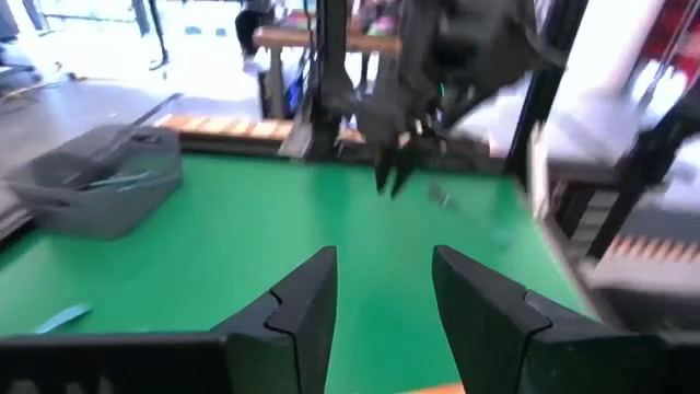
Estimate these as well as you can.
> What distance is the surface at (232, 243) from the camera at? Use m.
about 0.476 metres
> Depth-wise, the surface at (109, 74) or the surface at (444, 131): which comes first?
the surface at (444, 131)
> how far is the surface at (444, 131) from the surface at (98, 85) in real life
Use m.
about 4.321 metres
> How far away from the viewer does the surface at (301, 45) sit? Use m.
about 1.817 metres
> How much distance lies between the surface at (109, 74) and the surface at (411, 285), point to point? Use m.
about 4.503 metres
